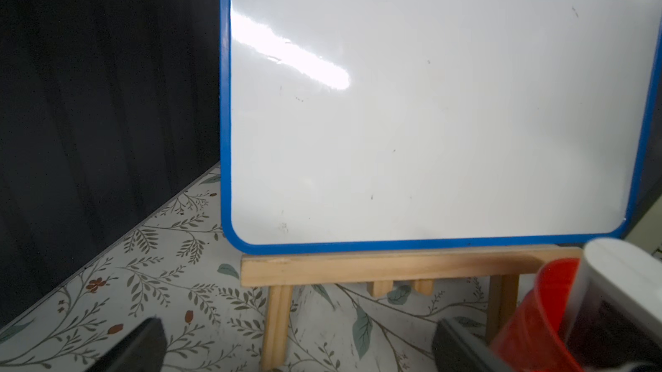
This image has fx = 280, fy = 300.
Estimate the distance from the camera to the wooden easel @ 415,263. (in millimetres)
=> 169
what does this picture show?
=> a blank whiteboard with a blue frame sits on a wooden stand, with a red and white object close to the camera at the lower right.
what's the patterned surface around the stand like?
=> pale with a leaf and flower print
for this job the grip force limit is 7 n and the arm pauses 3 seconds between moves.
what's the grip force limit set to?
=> the grip force limit is 7 n.
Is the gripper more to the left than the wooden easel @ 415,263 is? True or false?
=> true
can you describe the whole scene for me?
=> a mostly clean whiteboard with a blue edge rests on a light wooden stand, with a bright streak of glare near its top left. behind and below it is a pale surface with a leafy botanical pattern, and a dark, ridged surface fills the left side. a blurry red and white object pokes in at the bottom right, and dark blurry shapes show along the bottom edge.
